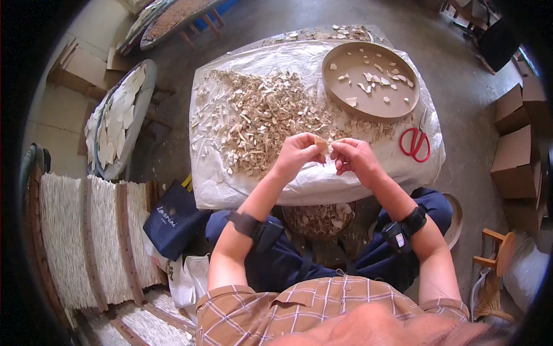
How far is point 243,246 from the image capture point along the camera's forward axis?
0.32 meters

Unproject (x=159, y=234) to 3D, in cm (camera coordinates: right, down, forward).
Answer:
(-64.8, 25.3, 68.3)

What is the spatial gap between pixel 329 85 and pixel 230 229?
1.490 ft

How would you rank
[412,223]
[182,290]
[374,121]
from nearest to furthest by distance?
[412,223]
[374,121]
[182,290]

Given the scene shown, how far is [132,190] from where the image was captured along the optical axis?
0.79 metres

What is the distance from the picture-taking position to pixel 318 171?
0.45 m

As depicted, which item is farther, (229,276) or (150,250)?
(150,250)

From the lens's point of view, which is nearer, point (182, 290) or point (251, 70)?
point (251, 70)

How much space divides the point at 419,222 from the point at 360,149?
178 millimetres

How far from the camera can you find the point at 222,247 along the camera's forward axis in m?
0.31

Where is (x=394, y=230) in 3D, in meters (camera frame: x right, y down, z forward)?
(0.189, 0.084, 0.273)

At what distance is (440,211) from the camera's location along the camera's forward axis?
273mm

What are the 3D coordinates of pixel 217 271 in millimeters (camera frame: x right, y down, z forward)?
(-128, 157, 270)

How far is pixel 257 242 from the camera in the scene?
324 mm

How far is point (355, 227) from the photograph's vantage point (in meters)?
0.71

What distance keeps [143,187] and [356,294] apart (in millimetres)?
1259

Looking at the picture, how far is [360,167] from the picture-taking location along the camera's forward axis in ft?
0.97

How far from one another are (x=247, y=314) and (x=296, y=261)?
0.760 ft

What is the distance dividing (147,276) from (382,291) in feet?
4.29

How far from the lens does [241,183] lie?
19.50 inches

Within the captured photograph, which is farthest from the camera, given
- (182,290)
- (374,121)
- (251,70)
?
(182,290)

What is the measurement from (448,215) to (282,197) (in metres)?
0.42
